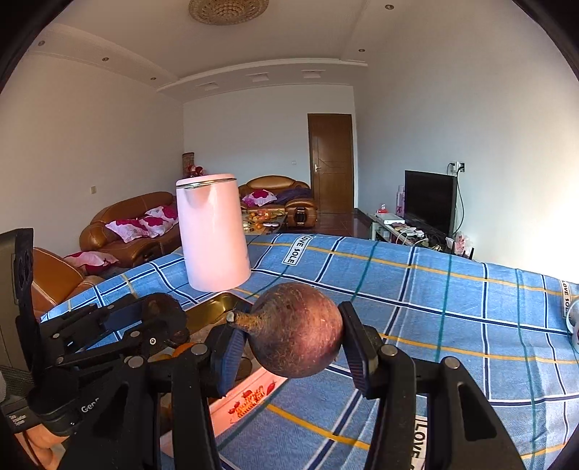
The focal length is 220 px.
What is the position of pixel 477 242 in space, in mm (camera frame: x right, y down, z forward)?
(1296, -43, 1150)

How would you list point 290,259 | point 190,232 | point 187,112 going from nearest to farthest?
point 190,232, point 290,259, point 187,112

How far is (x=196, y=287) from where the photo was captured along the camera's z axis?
1.355 feet

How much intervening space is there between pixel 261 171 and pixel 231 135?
0.995 metres

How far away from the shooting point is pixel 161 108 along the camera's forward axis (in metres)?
3.019

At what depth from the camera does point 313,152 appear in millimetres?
4099

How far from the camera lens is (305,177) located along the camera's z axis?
13.900 feet

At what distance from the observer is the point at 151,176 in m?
3.080

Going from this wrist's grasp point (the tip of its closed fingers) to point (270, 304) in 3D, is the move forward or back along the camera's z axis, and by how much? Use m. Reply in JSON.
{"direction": "back", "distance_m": 0.032}

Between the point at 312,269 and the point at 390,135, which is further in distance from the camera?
the point at 390,135

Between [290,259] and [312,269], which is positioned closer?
[312,269]

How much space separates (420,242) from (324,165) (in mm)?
3146

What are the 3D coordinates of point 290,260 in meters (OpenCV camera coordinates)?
(-0.003, 0.024, 0.472)

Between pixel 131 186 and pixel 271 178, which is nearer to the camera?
pixel 131 186

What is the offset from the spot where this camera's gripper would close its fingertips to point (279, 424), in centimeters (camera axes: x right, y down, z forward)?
(-1.3, 13.1, 3.3)

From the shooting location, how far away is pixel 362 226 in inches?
142.78

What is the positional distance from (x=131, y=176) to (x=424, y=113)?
388.6cm

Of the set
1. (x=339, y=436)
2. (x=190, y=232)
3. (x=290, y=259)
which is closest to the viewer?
(x=339, y=436)

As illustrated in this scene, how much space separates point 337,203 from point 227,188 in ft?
14.086

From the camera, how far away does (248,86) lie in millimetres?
3495

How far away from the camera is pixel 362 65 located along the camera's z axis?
259.6 centimetres

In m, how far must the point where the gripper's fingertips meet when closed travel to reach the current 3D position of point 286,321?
0.040

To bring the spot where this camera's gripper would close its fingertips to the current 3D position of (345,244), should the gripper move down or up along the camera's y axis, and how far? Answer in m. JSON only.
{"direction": "up", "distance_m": 0.046}

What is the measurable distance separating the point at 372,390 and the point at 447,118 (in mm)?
2047

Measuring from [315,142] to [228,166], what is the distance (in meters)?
1.778

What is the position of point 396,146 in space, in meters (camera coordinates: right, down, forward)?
(1.295, -1.273, 2.336)

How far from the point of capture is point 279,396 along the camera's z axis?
0.643ft
